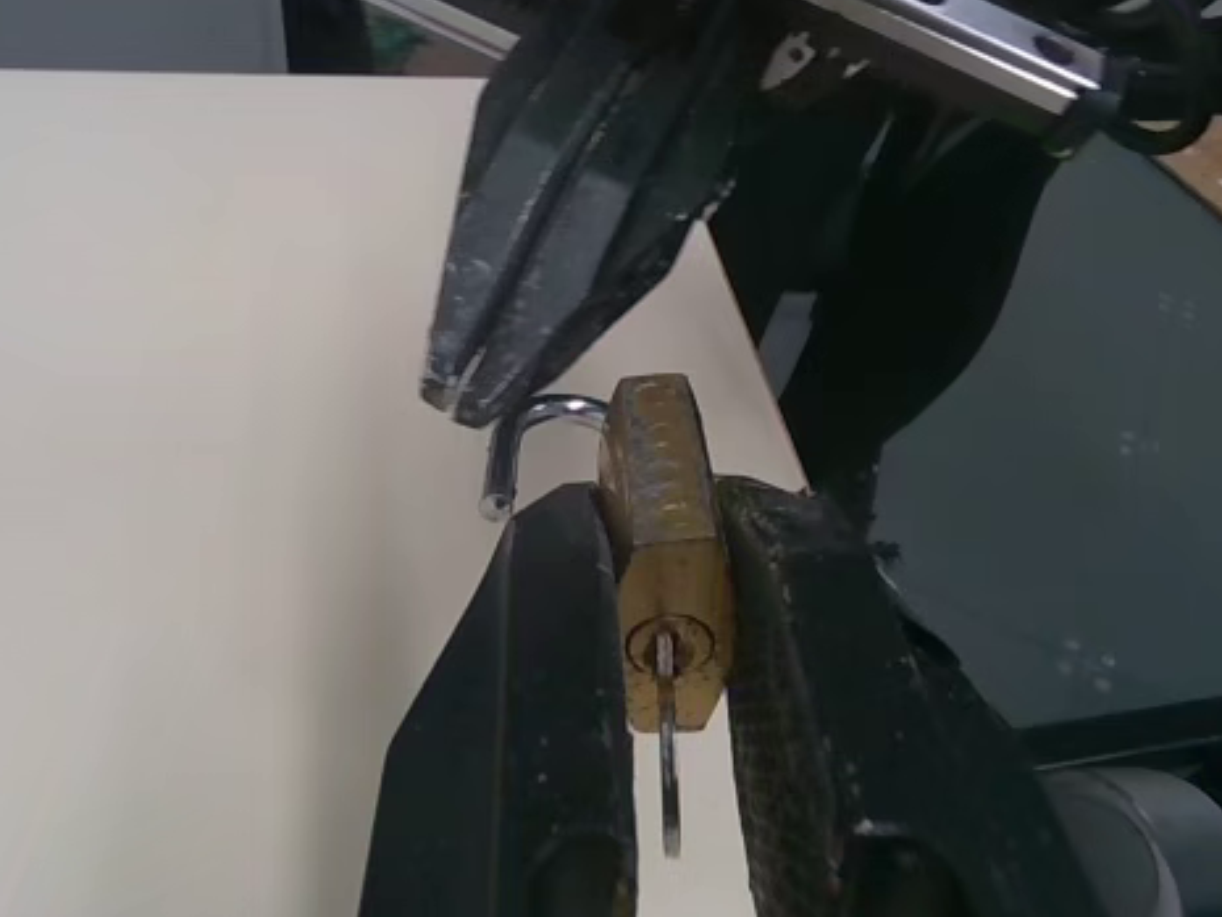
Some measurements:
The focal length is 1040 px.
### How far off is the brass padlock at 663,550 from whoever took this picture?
8.5 cm.

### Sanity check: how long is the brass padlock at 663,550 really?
3.3 cm.

